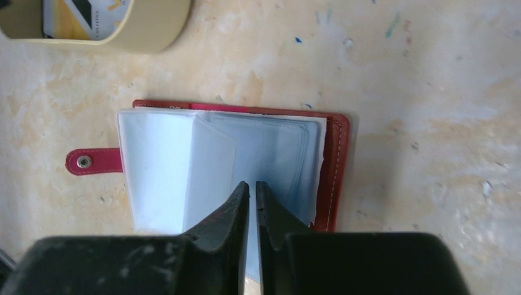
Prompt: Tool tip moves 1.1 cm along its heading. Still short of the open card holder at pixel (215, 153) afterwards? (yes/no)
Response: yes

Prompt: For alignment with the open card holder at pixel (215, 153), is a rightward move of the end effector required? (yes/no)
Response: no

